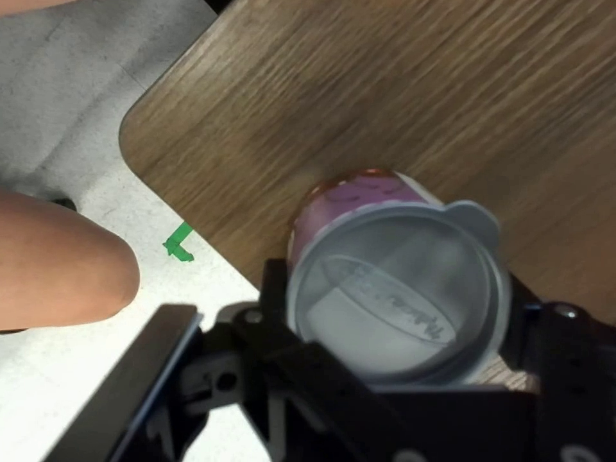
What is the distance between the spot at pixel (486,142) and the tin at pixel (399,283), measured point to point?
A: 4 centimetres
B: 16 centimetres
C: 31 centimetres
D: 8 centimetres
D
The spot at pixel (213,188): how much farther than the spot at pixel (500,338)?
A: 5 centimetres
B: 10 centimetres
A
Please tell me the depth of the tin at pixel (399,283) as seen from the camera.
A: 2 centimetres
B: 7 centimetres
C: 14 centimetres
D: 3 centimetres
C
